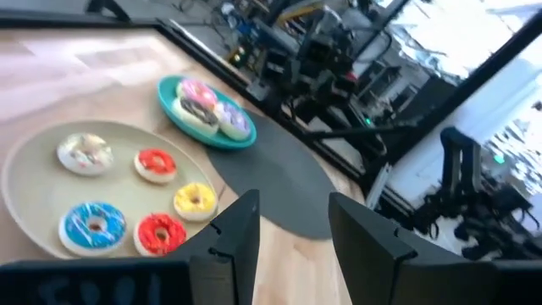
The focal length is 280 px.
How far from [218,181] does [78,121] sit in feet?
0.532

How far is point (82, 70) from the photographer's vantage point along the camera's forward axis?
0.335 m

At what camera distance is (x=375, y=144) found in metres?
0.791

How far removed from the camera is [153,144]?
1.052 feet

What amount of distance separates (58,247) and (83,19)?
39.1 cm

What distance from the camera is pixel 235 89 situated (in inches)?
25.02

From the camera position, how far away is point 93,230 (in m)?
0.207

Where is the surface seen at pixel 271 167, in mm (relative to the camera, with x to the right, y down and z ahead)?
(-3, 19, 454)

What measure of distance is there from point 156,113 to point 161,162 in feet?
0.319

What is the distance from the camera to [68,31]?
370mm

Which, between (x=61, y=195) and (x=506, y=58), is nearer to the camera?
(x=61, y=195)

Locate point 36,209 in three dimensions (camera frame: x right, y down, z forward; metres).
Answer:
(-0.177, 0.041, 0.203)

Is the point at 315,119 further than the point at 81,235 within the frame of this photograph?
Yes

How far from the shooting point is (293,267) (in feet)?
1.088

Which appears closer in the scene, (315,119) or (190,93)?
(190,93)

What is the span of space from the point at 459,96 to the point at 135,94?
0.712 metres

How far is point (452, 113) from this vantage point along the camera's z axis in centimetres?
68.7
